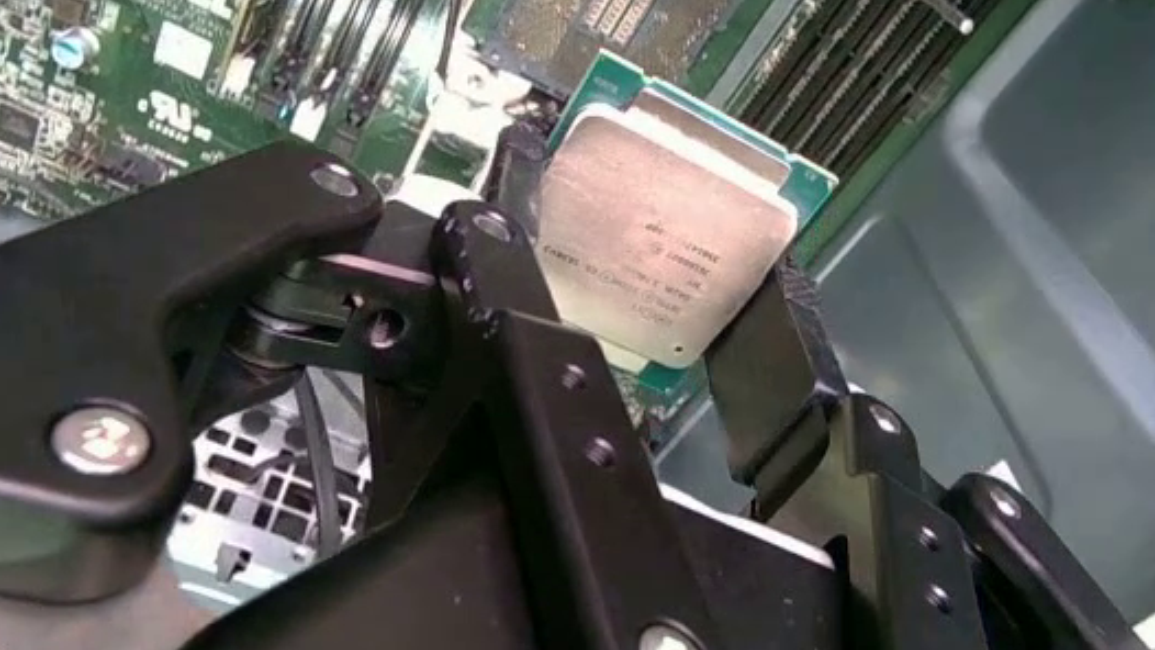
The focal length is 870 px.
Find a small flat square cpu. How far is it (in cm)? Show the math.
Pixel: (664, 249)
Opposite edges: (543, 168), (755, 287)
Span in the image = √((755 − 543)² + (287 − 168)²) = 243 px
Real span ≈ 4.3 cm
Distance from the camera = focal length × real span ÷ span in the image = 870 × 4.3 ÷ 243 = 15.4 cm
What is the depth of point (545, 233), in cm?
14.5
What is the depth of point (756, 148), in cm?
14.4
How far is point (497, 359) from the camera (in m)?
0.088
